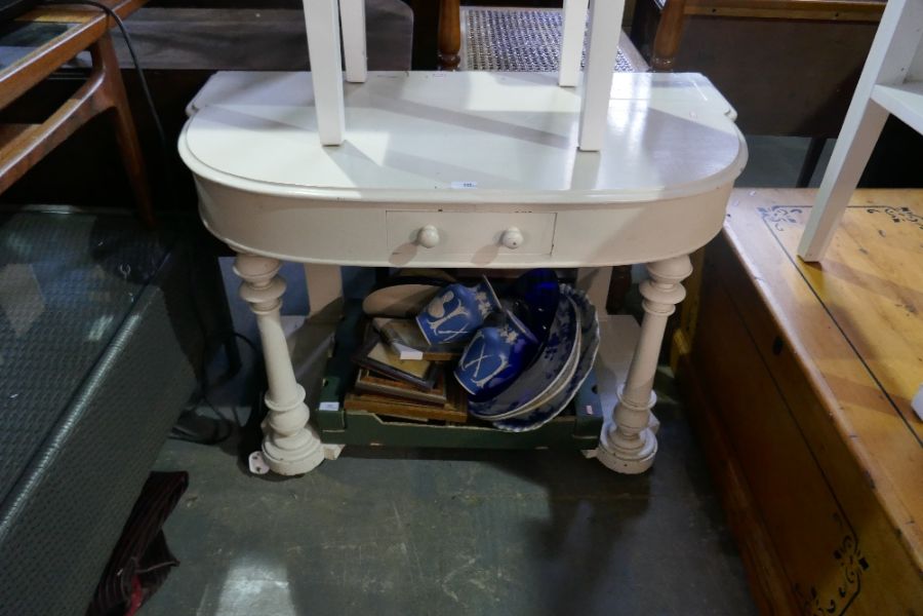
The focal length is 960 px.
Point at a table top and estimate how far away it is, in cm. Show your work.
Pixel: (463, 138)
Opposite edges: (184, 133), (741, 142)
Size in the image = √((741 − 184)² + (142 − 133)²) = 557 px
Physical size ≈ 104.3 cm
Distance = focal length × physical size ÷ size in the image = 960 × 104.3 ÷ 557 = 179.8 cm
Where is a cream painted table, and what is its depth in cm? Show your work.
Pixel: (463, 199)
Opposite edges: (200, 199), (725, 199)
Size in the image = 725 − 200 = 525 px
Physical size ≈ 95.8 cm
Distance = focal length × physical size ÷ size in the image = 960 × 95.8 ÷ 525 = 175.2 cm
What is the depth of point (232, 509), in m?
2.12
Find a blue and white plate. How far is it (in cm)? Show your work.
Pixel: (577, 376)
Opposite edges: (532, 429), (595, 307)
Size in the image = √((595 − 532)² + (429 − 307)²) = 137 px
Physical size ≈ 29.8 cm
Distance = focal length × physical size ÷ size in the image = 960 × 29.8 ÷ 137 = 208.8 cm
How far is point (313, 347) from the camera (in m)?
2.42
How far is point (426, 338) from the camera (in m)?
2.17
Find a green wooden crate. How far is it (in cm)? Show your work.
Pixel: (439, 433)
Opposite edges: (320, 394), (597, 439)
Size in the image = √((597 − 320)² + (439 − 394)²) = 281 px
Physical size ≈ 62.4 cm
Distance = focal length × physical size ÷ size in the image = 960 × 62.4 ÷ 281 = 213.2 cm
